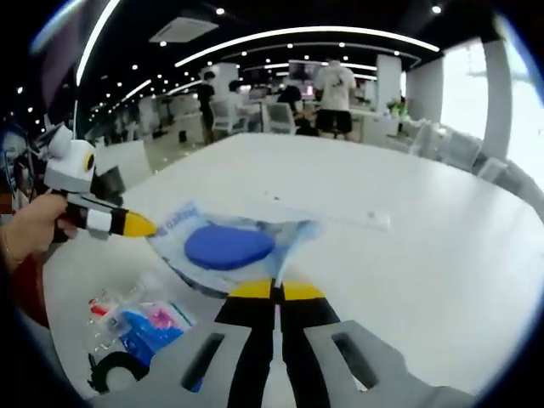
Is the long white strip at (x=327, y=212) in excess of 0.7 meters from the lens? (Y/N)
N.

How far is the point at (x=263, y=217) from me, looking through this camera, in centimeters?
Approximately 32.9 centimeters.

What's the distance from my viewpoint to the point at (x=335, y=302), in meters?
Approximately 0.182 meters.

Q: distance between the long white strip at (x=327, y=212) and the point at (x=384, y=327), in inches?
Approximately 9.0 inches.

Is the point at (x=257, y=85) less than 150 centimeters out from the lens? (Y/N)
N.

